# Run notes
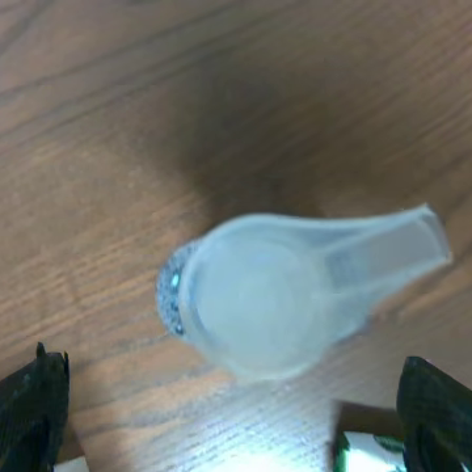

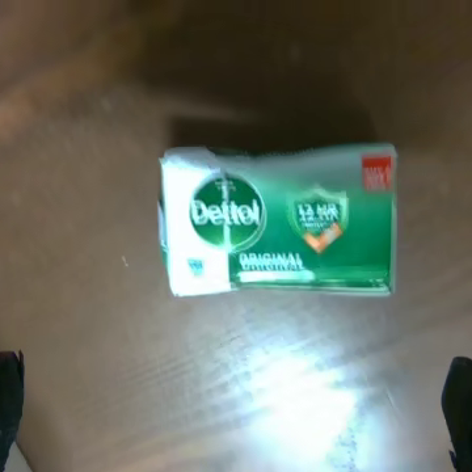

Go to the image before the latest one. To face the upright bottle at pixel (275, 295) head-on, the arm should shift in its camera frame up.
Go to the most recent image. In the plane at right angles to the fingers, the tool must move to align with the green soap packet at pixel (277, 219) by 16 millimeters to the right and 12 millimeters up.
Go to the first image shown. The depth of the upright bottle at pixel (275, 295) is 90 millimeters.
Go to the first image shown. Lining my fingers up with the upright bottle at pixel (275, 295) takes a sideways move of 9 millimeters to the right.
